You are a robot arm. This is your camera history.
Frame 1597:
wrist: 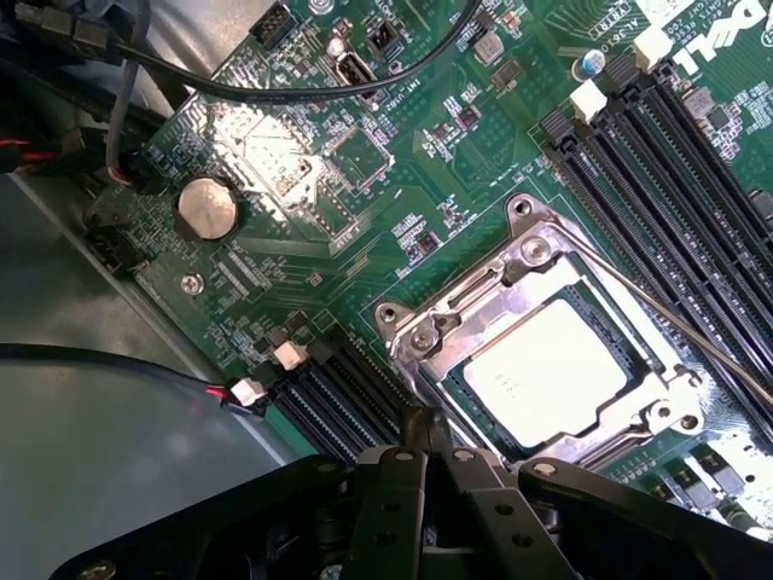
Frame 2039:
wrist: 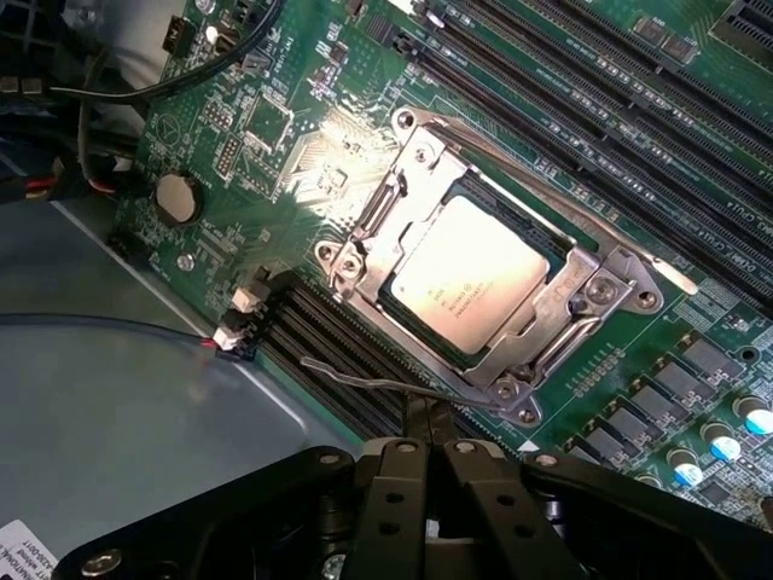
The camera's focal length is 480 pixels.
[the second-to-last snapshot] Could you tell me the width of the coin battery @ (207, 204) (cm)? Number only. 2.1
